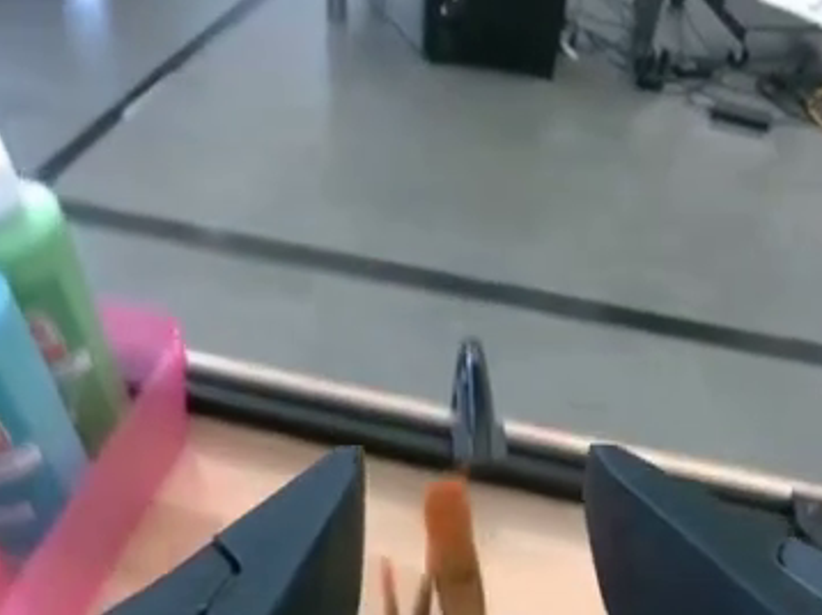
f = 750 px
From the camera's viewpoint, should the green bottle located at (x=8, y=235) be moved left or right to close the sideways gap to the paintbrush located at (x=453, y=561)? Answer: Right.
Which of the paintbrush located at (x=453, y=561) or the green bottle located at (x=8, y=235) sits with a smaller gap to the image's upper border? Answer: The green bottle.
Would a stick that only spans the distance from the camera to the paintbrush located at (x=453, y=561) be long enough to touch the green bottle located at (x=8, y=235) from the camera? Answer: No.
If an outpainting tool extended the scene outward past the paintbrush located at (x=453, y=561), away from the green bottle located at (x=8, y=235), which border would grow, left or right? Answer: Right.
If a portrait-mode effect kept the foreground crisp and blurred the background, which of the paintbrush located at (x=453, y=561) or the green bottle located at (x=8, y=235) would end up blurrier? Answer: The green bottle.
